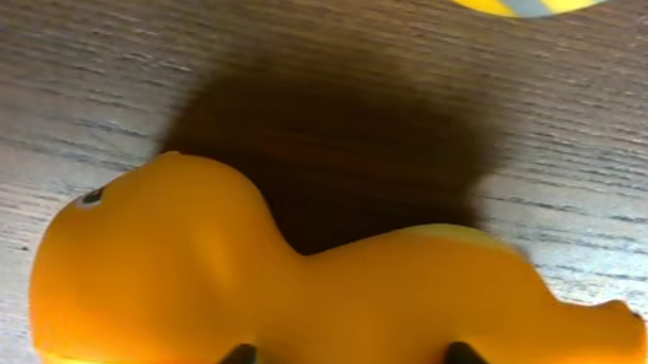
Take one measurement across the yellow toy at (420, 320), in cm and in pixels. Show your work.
Physical span ~ 13.1 cm
Edge pixels: (33, 286), (645, 340)
Span in the image = sqrt((645 - 33)**2 + (340 - 286)**2) = 614 px
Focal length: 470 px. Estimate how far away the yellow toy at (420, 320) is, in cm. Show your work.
Depth = focal length * physical span / span in the image = 470 * 13.1 / 614 = 10.0 cm
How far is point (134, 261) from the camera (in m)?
0.10
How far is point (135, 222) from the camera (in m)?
0.10
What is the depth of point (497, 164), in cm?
13.6
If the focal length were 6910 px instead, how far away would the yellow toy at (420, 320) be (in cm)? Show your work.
Depth = focal length * physical span / span in the image = 6910 * 13.1 / 614 = 147.4 cm
